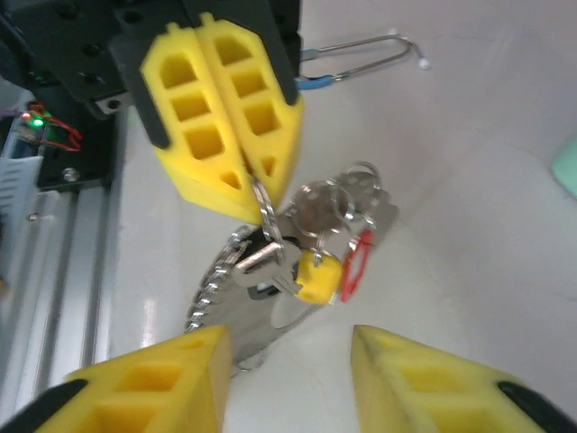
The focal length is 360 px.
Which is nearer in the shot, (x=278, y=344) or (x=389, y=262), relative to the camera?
(x=278, y=344)

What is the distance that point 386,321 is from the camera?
26.2cm

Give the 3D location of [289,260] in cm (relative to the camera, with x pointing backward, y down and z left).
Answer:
(-12.6, 1.5, -0.1)

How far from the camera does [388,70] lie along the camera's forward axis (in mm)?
434

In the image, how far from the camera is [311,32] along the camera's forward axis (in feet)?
1.592

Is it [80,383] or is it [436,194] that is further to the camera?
[436,194]

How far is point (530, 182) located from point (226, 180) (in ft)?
1.100

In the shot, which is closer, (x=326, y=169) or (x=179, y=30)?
(x=179, y=30)

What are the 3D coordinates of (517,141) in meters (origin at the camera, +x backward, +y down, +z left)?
(-0.364, -0.078, -0.240)

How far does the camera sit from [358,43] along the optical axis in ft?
1.511

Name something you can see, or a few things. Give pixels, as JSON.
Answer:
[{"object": "thin silver wire keyring", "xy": [268, 216]}]

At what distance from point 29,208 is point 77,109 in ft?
0.338

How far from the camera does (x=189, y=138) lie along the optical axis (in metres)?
0.110

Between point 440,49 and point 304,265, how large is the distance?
449 mm

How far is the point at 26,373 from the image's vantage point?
246mm

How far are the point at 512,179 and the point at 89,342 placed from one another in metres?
0.391

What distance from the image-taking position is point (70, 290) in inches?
11.06

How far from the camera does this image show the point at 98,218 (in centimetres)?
32.0
